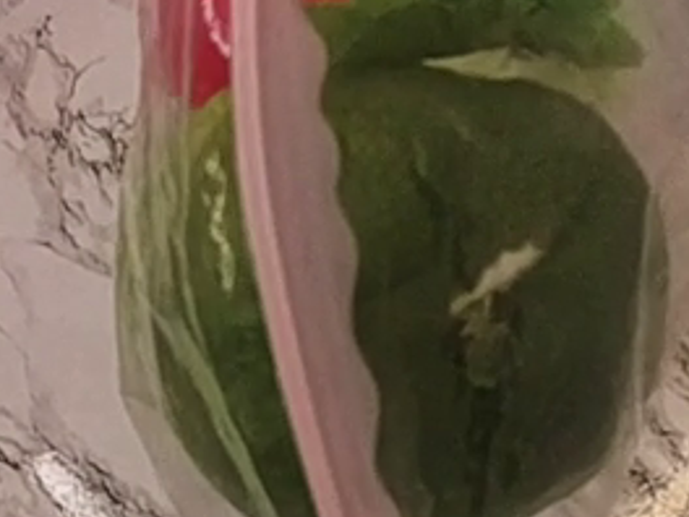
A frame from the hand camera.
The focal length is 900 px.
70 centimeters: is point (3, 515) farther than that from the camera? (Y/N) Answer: N.
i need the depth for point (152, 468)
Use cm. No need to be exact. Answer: Approximately 36 centimeters.
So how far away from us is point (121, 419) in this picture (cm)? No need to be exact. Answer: Approximately 38 centimeters.
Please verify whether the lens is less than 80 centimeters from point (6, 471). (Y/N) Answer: Y.
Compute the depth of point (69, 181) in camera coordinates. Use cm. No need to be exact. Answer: Approximately 43 centimeters.
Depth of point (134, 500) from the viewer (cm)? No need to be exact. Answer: Approximately 36 centimeters.
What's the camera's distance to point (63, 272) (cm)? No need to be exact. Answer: Approximately 41 centimeters.
